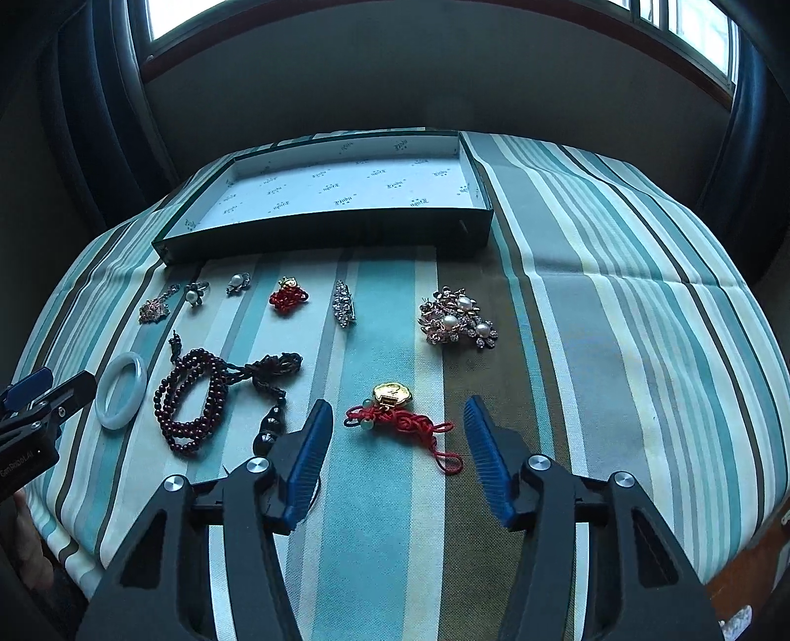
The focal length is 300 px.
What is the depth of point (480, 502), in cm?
12.4
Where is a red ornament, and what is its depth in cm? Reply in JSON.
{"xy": [289, 297], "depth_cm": 20.0}
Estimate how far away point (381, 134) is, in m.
0.33
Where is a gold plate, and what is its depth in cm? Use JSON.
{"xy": [390, 395], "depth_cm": 15.6}
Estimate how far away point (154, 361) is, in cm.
18.3
